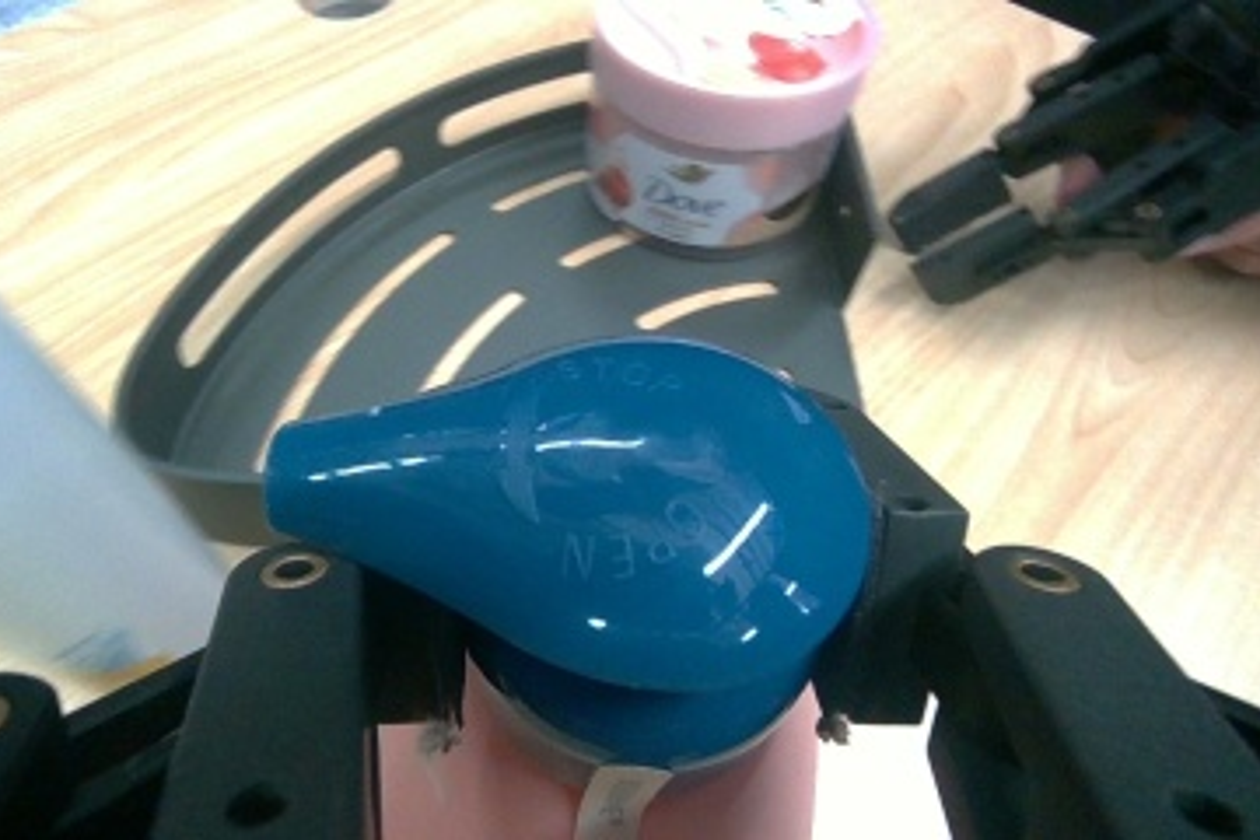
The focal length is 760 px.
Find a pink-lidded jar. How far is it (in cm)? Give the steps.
Pixel: (726, 75)
Edges: (589, 126), (841, 126)
Size in pixels = 841 − 589 = 252 px
Actual size ≈ 8.6 cm
Depth = focal length × actual size / size in pixels = 760 × 8.6 / 252 = 25.9 cm
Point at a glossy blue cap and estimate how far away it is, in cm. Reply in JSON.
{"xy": [610, 498], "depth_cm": 7.3}
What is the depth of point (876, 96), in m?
0.35
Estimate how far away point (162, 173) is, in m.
0.31
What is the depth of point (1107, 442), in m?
0.25
